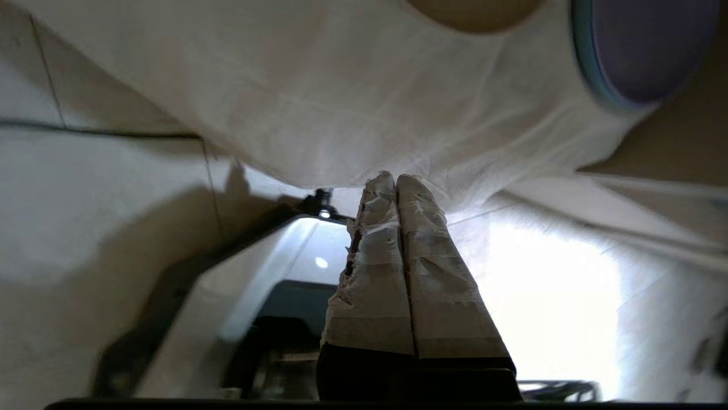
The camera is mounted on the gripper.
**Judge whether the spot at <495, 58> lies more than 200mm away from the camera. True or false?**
True

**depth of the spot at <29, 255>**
Around 523mm

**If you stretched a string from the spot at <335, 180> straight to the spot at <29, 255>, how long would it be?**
Around 465mm

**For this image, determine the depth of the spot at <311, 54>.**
Around 266mm

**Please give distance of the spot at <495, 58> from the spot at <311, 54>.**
Around 154mm

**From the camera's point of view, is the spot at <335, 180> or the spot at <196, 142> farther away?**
The spot at <196, 142>

